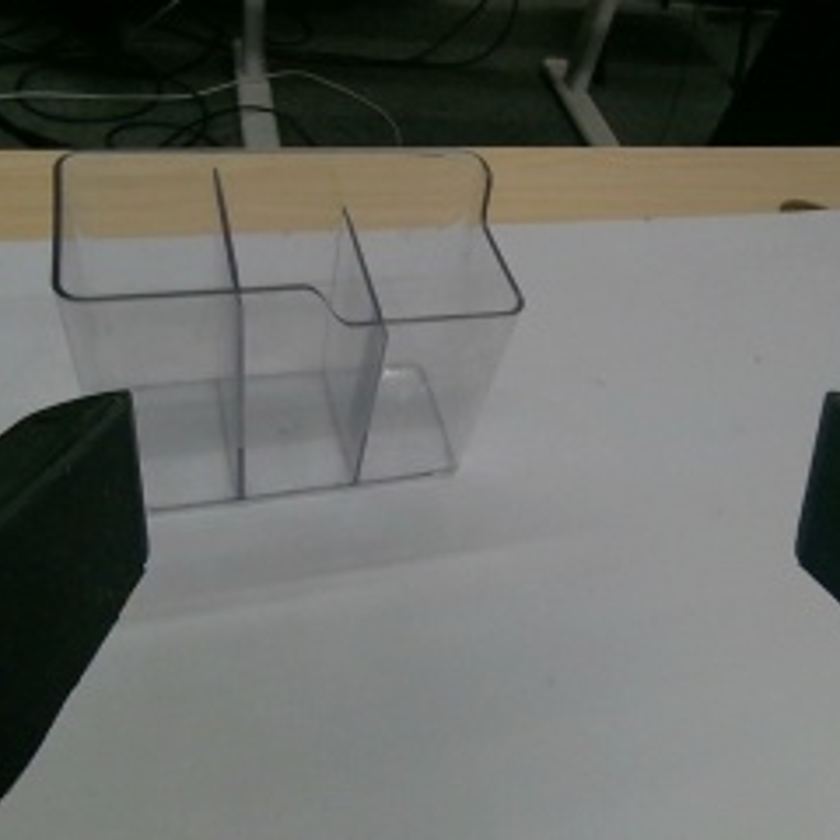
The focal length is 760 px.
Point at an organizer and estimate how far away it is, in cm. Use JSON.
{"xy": [260, 302], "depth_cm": 20.2}
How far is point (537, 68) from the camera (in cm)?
186.1
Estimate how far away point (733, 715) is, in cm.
25.4
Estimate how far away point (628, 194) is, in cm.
47.0
